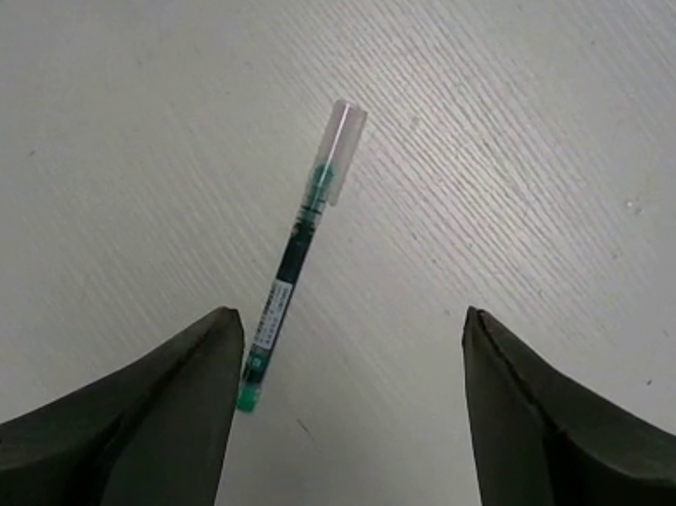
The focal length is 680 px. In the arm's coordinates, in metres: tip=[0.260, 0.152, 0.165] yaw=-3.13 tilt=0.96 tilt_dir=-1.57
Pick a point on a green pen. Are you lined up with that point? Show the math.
Green pen: pixel (348, 118)
Going straight down, the gripper lands at: (360, 313)
Error right in the picture ≈ -0.006 m
Error up in the picture ≈ 0.087 m
Picture right, in the arm's axes = (cos(yaw), sin(yaw)) = (cos(-3.13), sin(-3.13)) = (-1.000, -0.012)
Picture up, in the arm's axes = (-sin(yaw), cos(yaw)) = (0.012, -1.000)
Move = error right × picture right + error up × picture up = -0.006 × (-1.000, -0.012) + 0.087 × (0.012, -1.000) = (0.007, -0.087) m
New position = tip + move = (0.260, 0.152) + (0.007, -0.087) = (0.267, 0.065) m
Distance to move = √(0.007² + (-0.087)²) = 0.087 m
Lined up (within 0.02 m)? 0.087 ≥ 0.02, so no
